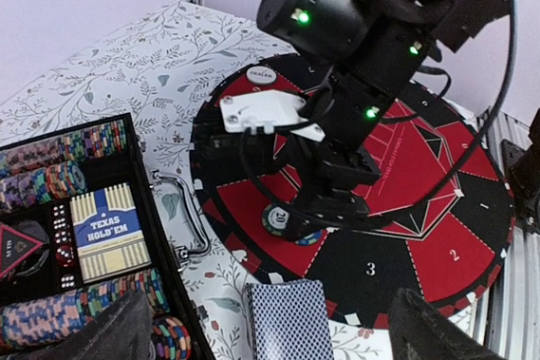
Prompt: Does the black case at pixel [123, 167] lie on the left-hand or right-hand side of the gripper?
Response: Left for the black case at pixel [123, 167].

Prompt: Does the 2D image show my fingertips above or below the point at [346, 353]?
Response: The fingertips appear above the point at [346, 353] in the 2D image.

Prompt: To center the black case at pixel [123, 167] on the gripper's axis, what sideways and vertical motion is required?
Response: Shift 0.166 metres left and 0.080 metres down.

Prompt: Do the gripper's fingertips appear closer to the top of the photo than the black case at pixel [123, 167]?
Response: No.

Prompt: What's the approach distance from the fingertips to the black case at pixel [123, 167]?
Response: Something like 0.234 metres.

